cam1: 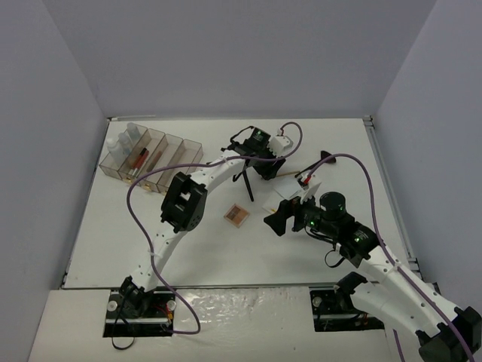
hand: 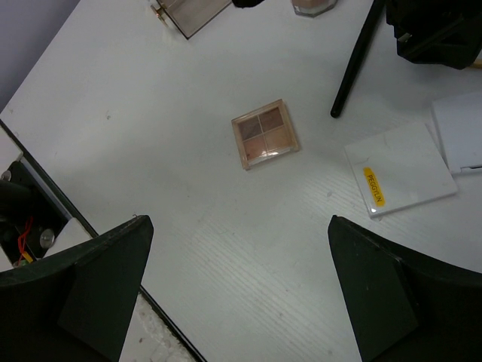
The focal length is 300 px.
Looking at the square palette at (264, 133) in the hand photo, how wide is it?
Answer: about 68 mm
